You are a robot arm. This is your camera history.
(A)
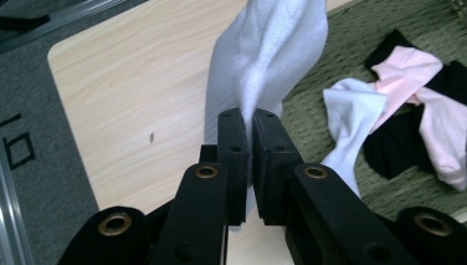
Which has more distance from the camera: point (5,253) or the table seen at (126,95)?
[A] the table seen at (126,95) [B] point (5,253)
B
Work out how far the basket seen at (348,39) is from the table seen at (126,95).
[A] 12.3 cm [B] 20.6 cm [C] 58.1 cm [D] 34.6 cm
D
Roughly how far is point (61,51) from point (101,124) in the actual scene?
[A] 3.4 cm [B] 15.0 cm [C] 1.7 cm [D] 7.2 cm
B
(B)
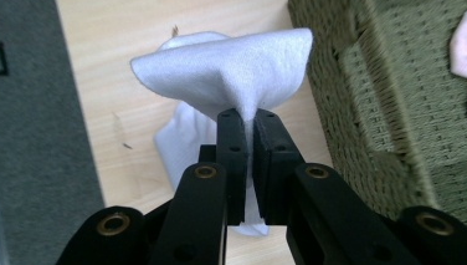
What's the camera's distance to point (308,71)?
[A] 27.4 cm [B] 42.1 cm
A
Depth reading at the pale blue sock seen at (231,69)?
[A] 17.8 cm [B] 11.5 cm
B
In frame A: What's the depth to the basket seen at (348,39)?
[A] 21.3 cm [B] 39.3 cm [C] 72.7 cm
B
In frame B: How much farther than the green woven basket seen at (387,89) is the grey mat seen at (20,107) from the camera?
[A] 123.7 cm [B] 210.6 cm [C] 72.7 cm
C
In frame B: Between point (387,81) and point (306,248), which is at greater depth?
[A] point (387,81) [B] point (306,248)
A
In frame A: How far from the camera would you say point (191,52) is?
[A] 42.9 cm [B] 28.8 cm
A
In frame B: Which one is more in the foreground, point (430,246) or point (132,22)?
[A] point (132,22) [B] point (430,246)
B
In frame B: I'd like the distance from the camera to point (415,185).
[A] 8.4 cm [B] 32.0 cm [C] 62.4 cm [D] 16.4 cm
D
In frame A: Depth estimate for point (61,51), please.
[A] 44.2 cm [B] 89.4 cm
A
